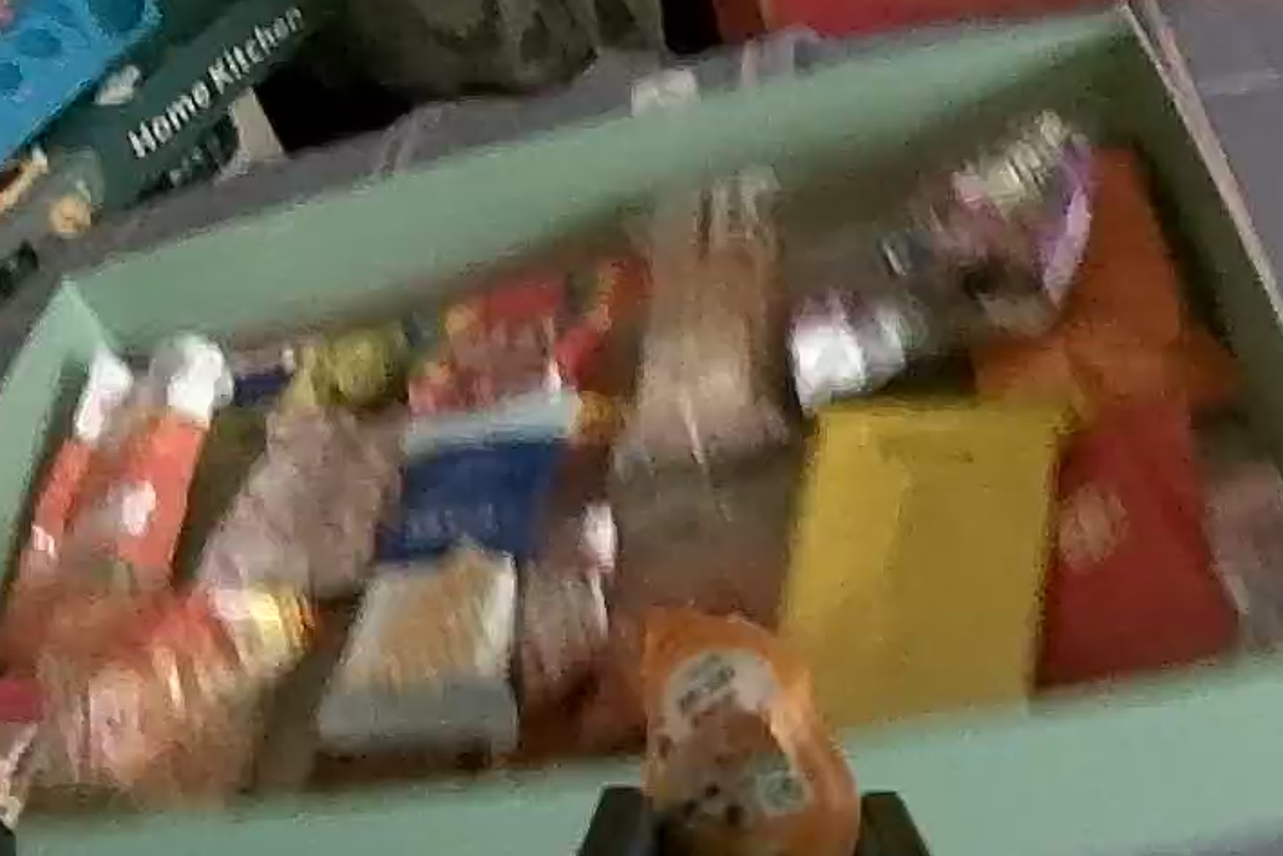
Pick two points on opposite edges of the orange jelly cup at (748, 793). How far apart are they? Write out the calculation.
Real size: about 2.2 cm
Edge pixels: (646, 803), (857, 784)
Size in pixels = sqrt((857 - 646)^2 + (803 - 784)^2) = 212 px
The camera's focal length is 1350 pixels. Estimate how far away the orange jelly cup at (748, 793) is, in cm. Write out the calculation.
Depth = focal length * real size / size in pixels = 1350 * 2.2 / 212 = 14.0 cm
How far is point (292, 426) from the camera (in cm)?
41.7
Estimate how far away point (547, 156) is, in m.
0.411
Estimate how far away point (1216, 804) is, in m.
0.243
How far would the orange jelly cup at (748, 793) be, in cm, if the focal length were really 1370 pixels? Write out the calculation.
Depth = focal length * real size / size in pixels = 1370 * 2.2 / 212 = 14.2 cm
